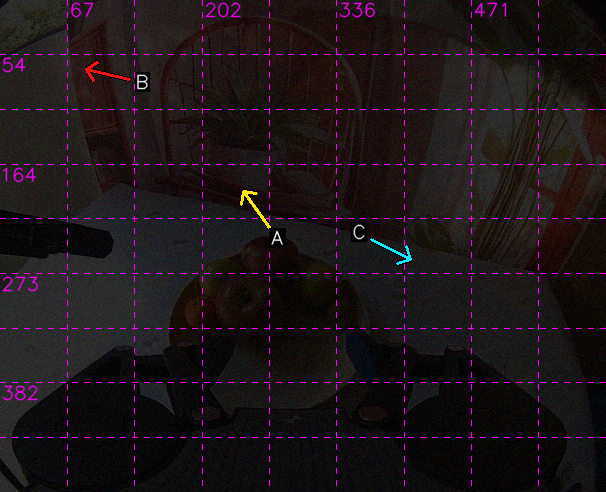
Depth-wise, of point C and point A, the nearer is point C.
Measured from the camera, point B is 16.9 inches away.
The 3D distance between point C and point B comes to 32.3 inches.
